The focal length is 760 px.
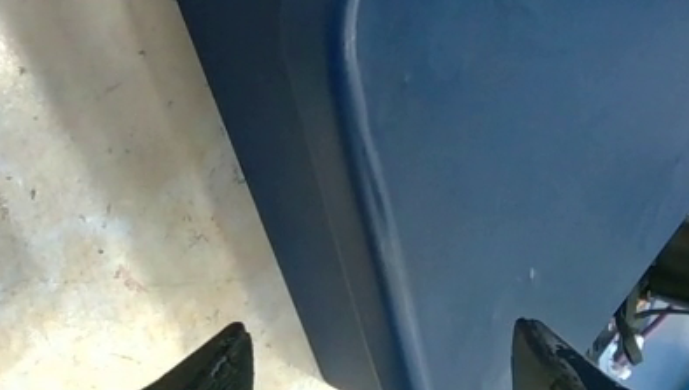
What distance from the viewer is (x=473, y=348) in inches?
7.46

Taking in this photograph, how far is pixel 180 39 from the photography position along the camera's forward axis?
0.17 m

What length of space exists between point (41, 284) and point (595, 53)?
14.1 cm

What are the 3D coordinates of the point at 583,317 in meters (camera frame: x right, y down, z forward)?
(0.079, 0.041, 0.245)

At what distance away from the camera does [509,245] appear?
0.19 meters

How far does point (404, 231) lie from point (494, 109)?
0.03 metres

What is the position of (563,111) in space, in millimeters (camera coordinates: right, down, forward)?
(54, -21, 186)

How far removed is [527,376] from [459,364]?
0.06 meters

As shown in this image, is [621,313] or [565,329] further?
[621,313]

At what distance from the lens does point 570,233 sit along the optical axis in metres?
0.21

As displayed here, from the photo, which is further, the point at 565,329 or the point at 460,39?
the point at 565,329

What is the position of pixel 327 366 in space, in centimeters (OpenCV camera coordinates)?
(-0.5, 5.4, 23.6)

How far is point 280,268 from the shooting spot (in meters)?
0.21

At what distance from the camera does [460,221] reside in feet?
0.54

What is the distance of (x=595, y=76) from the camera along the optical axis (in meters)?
0.19

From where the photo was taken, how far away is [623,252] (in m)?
0.26

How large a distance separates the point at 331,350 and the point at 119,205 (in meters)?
0.08

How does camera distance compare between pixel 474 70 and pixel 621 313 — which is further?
pixel 621 313

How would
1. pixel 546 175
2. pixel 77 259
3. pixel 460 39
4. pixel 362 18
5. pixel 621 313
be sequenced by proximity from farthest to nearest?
pixel 621 313, pixel 546 175, pixel 77 259, pixel 460 39, pixel 362 18

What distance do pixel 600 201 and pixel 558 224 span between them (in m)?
0.03

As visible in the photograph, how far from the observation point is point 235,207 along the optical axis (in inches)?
7.88

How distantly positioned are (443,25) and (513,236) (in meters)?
0.07

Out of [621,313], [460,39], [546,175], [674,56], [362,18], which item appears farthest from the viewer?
[621,313]
